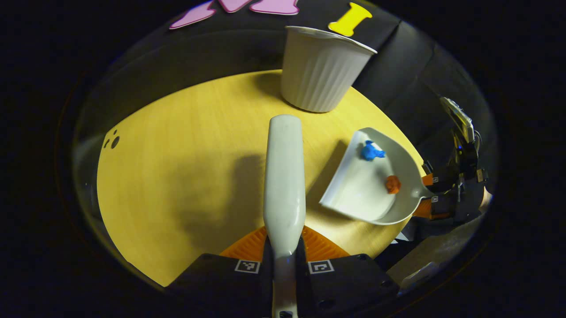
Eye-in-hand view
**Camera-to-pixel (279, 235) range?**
98 millimetres

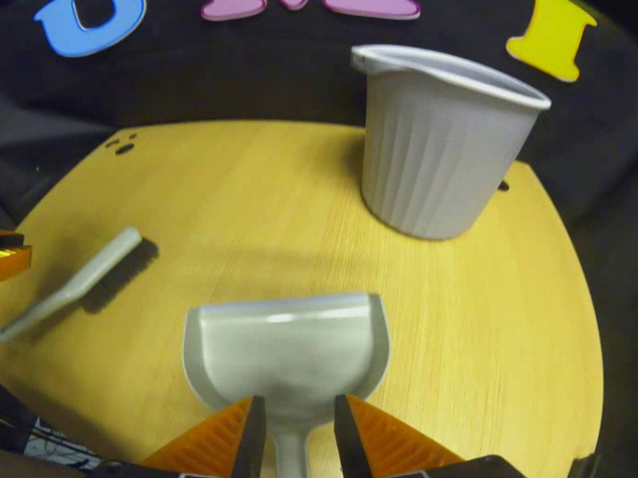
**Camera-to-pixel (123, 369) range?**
229 millimetres

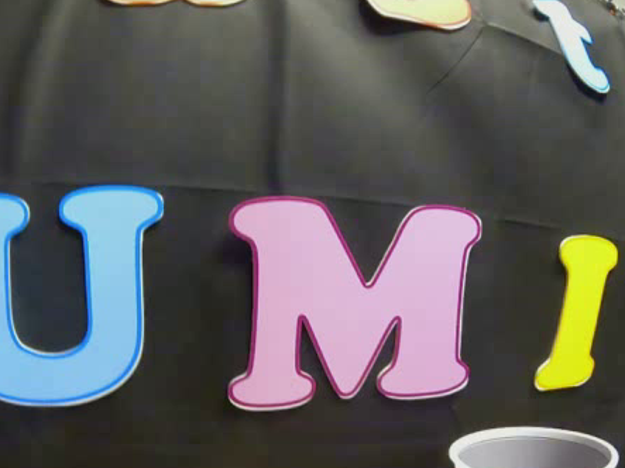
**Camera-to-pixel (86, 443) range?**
447 millimetres

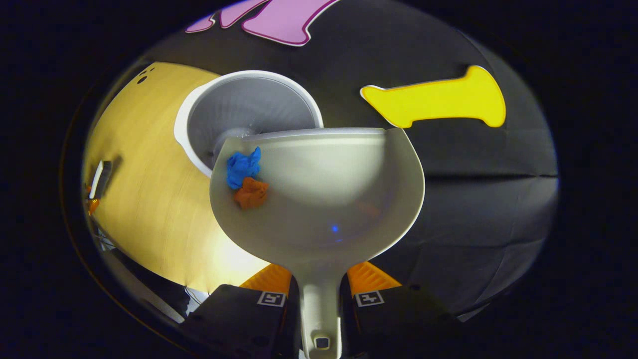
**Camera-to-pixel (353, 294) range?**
72 millimetres

